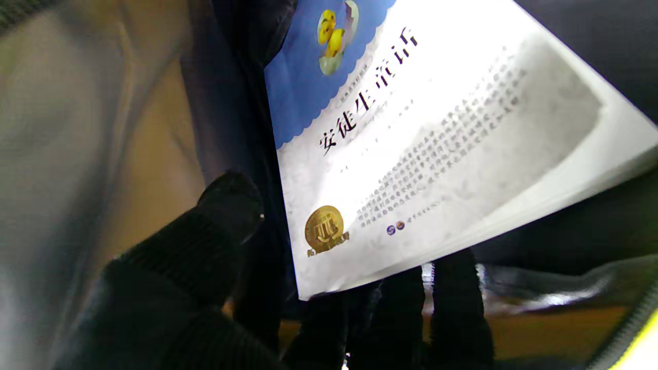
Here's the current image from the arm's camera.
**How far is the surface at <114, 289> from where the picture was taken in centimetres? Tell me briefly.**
Along the camera's viewing axis, the surface at <114, 289> is 5.4 centimetres out.

